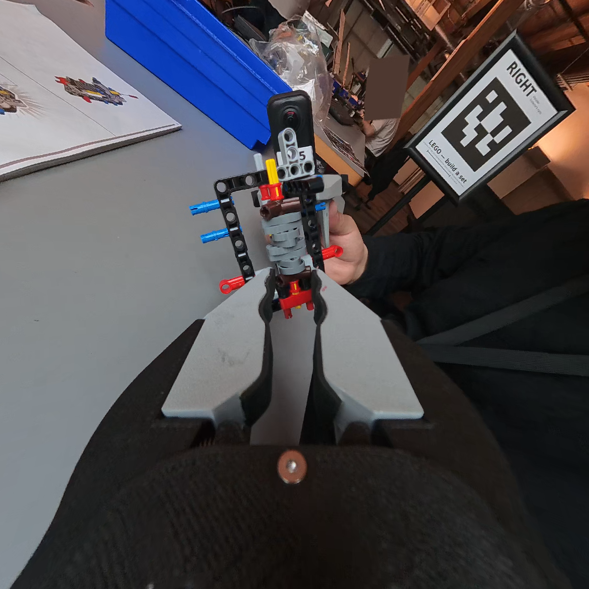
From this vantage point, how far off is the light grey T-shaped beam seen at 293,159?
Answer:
13.3 centimetres
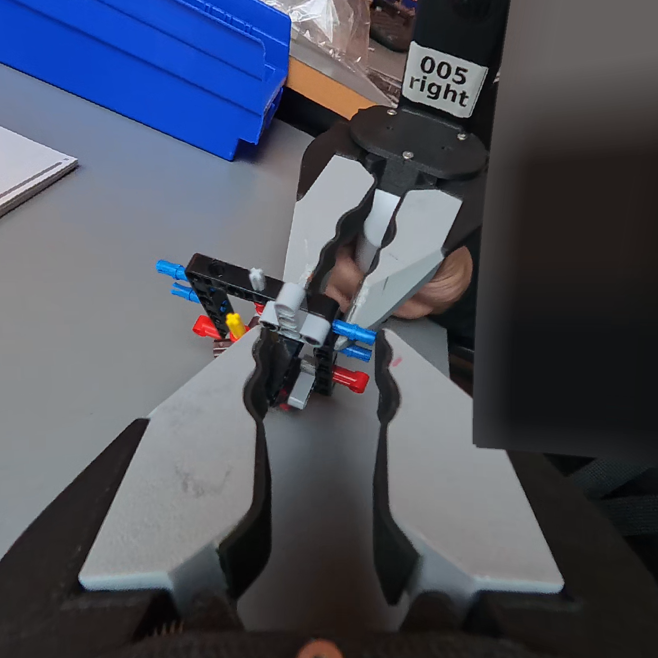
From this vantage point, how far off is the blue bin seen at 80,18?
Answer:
35.5 centimetres
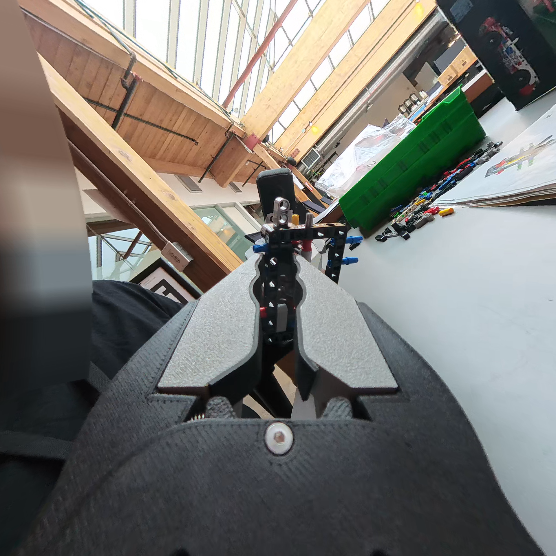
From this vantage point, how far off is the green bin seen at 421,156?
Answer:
46.6 centimetres
